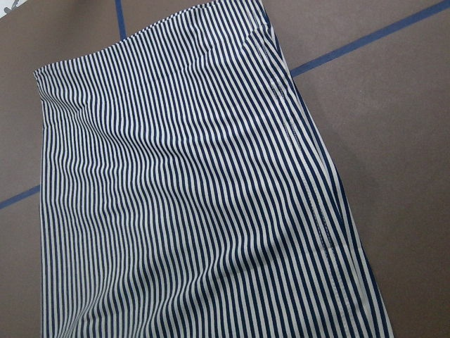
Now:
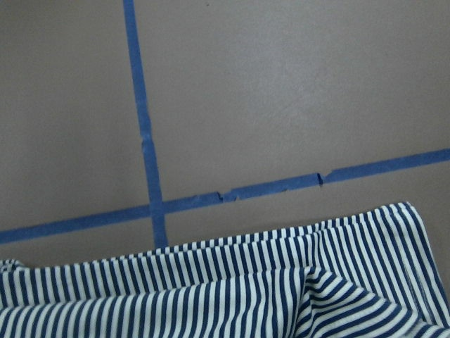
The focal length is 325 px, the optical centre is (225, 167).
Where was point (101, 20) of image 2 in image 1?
[108, 41]
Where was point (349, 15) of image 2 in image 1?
out of view
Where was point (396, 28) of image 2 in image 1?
out of view
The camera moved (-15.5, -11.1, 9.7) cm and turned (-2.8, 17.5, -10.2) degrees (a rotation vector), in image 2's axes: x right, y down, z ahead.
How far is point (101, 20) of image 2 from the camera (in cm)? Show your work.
Same point in image 1: (108, 41)
Lens distortion: small
Corrected for the turn = (108, 41) rotated by (2.8, -17.5, 10.2) degrees = (6, -34)
Disparity in x = 6 - 101 = -95 px
Pixels from centre = 6 - 225 = -219 px
Depth = (focal length * move right - pixels from centre * move ahead) / disparity = (325 * (-15.5) - (-219) * 9.7) / (-95) = (-5037.5 - (-2124.3)) / (-95) = -2913.2 / (-95) = 30.7 cm
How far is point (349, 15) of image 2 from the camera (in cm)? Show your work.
Same point in image 1: out of view, so can't triangulate
Estimated depth: about 29.9 cm
